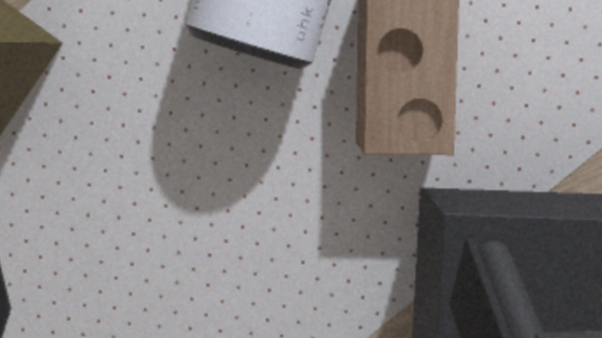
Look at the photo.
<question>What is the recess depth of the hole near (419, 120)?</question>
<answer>0.2 inches</answer>
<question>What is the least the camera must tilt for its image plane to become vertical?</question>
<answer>80 degrees</answer>
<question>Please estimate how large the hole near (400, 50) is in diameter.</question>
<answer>0.9 inches</answer>
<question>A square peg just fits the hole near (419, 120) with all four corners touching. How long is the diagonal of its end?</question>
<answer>0.9 inches</answer>
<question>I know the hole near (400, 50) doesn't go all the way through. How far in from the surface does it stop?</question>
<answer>0.3 inches</answer>
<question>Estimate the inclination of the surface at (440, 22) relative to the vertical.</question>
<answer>90 degrees</answer>
